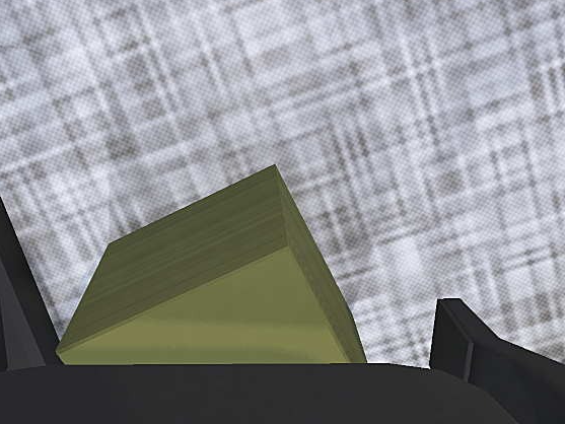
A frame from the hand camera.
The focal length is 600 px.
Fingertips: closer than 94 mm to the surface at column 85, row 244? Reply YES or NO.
YES
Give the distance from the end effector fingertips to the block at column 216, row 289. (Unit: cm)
2.3
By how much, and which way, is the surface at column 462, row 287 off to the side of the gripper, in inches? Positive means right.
+2.9
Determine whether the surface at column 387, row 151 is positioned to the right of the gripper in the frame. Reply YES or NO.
YES
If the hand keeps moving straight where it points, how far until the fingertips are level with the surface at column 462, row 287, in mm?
39
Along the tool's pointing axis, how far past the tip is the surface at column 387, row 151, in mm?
39
